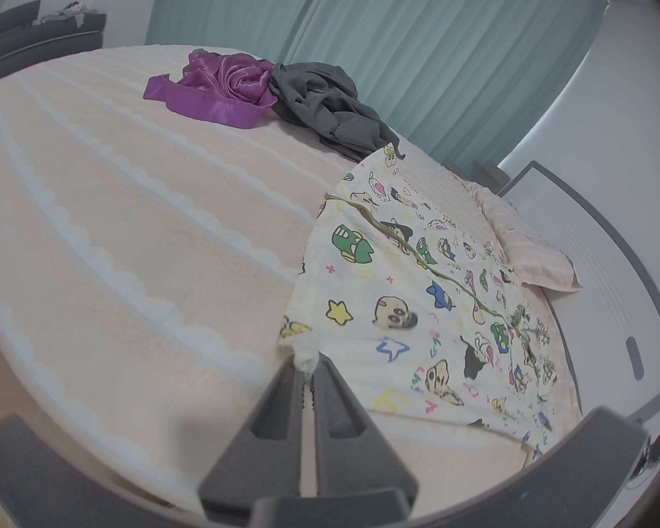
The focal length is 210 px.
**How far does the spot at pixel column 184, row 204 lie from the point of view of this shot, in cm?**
Somewhere near 14.4 centimeters.

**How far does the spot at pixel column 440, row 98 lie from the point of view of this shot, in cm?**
Somewhere near 110.7 centimeters.

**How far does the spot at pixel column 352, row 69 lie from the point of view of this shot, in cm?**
Somewhere near 107.2 centimeters.

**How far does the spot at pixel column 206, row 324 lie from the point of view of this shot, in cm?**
Somewhere near 11.0 centimeters.

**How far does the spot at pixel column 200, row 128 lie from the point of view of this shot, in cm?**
Somewhere near 21.1 centimeters.

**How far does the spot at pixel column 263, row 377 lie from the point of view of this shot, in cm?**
Somewhere near 11.1 centimeters.

